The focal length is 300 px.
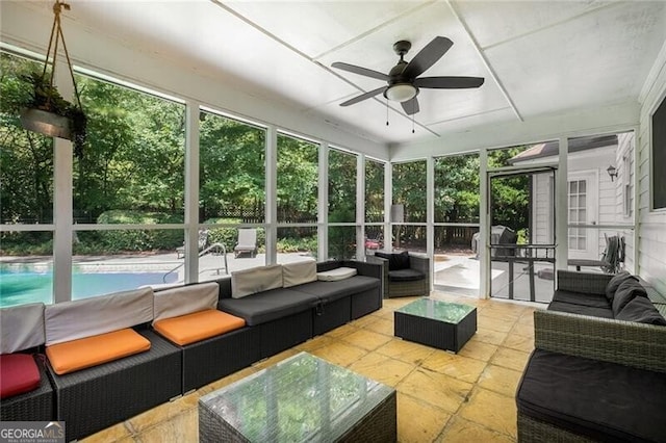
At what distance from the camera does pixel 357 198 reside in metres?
6.04

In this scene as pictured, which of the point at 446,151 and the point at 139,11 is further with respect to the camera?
the point at 446,151

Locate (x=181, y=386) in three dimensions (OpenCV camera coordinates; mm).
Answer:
(-1205, 1313, 2416)

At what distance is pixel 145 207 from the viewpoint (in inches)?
126

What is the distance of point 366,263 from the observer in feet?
15.9

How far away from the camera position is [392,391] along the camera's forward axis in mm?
1886

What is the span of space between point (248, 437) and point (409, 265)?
184 inches

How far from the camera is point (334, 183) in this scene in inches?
218

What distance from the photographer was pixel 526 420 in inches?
64.4

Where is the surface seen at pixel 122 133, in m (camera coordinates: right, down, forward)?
(-2.11, -0.88, 3.04)

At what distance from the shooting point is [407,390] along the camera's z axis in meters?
2.52

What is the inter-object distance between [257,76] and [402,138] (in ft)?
11.4

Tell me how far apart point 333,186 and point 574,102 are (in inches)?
148

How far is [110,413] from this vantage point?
6.75 ft

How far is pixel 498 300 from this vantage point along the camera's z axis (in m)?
5.32

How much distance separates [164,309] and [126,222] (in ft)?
3.19

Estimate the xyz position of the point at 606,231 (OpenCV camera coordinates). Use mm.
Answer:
(4032, 146, 4480)

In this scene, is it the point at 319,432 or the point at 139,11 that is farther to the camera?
the point at 139,11

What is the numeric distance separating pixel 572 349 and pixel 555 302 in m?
1.49

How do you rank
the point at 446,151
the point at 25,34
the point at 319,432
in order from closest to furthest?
1. the point at 319,432
2. the point at 25,34
3. the point at 446,151

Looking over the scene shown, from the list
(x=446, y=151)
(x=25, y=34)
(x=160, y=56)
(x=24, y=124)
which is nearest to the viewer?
(x=24, y=124)

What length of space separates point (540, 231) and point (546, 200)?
0.52 meters

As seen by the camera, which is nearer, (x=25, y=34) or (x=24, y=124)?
(x=24, y=124)
